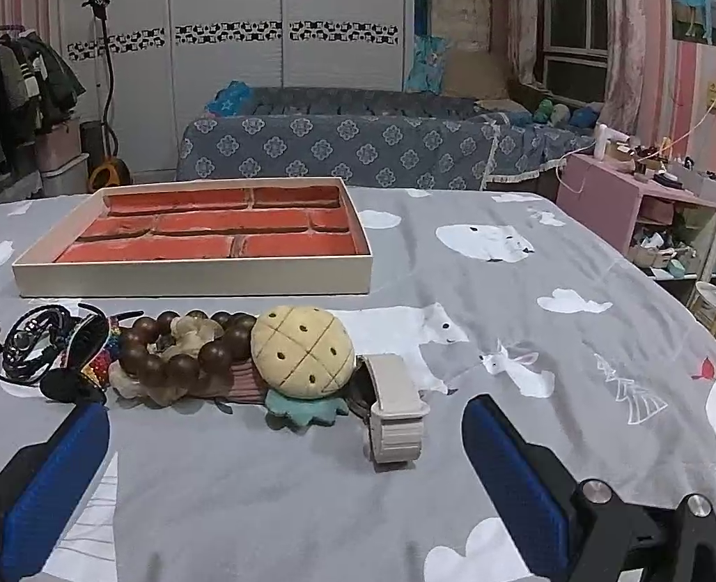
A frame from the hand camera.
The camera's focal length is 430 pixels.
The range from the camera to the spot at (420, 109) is 297 centimetres.
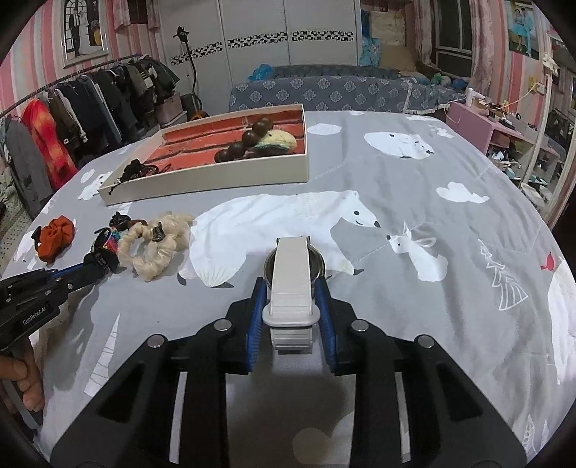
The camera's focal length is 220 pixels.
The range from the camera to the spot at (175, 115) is 243 centimetres.
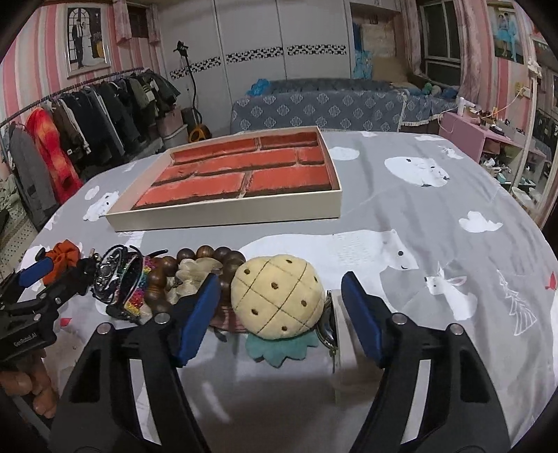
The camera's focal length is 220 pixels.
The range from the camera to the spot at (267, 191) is 28 centimetres.
